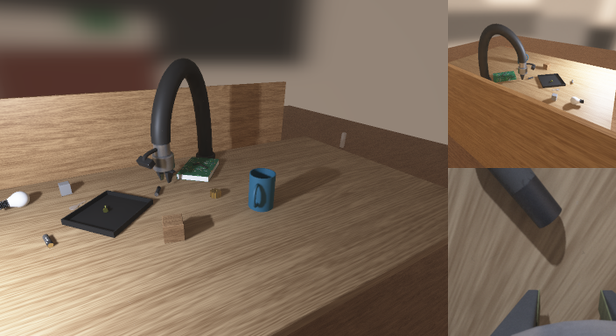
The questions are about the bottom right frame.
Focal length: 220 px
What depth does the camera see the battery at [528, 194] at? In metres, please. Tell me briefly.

The battery at [528, 194] appears at a camera distance of 0.094m.

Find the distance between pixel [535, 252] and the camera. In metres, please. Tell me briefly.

Pixel [535, 252] sits 0.123m from the camera.

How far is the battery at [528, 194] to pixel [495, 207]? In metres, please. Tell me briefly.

Between the battery at [528, 194] and pixel [495, 207], the distance is 0.025m.

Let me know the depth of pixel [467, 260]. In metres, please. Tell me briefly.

Looking through the camera, pixel [467, 260] is about 0.129m away.

